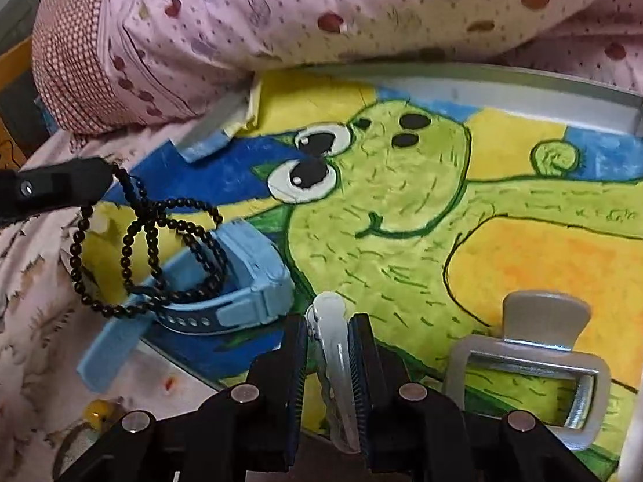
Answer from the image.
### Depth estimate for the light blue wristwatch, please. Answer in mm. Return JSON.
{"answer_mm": 150}

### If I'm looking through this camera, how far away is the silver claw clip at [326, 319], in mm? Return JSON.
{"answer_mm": 123}

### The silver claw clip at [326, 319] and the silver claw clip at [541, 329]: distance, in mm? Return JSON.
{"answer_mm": 77}

